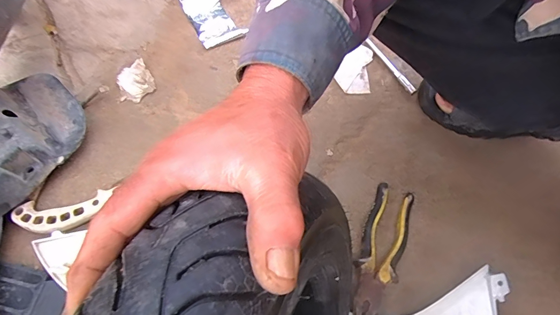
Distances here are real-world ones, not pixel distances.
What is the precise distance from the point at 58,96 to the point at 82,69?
77mm

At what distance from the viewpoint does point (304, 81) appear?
224 mm

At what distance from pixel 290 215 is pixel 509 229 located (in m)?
0.484

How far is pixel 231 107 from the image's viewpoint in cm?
20.3

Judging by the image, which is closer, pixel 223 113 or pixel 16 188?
pixel 223 113

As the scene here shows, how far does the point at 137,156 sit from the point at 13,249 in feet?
0.643

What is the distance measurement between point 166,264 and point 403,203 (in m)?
0.408

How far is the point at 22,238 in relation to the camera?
19.23 inches

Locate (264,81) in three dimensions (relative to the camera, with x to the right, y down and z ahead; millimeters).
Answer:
(-9, -45, 213)

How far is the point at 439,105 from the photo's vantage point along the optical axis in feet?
1.832

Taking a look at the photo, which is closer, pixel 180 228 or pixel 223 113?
pixel 180 228

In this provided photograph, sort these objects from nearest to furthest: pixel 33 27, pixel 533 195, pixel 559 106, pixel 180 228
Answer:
pixel 180 228 < pixel 559 106 < pixel 533 195 < pixel 33 27

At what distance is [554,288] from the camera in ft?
1.566

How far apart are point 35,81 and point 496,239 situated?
72.2 centimetres

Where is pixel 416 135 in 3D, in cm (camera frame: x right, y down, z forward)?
(20.9, -3.4, 55.3)

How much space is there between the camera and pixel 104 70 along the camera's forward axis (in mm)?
612

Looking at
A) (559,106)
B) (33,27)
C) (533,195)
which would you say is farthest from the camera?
(33,27)

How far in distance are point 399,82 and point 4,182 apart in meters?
0.577

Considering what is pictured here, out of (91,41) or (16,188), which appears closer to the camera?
(16,188)

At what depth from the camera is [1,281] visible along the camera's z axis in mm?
451

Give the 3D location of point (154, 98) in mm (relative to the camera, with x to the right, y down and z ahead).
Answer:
(-204, -96, 590)

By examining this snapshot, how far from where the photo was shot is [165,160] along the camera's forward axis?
18.6cm

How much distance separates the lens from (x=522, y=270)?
1.595 feet
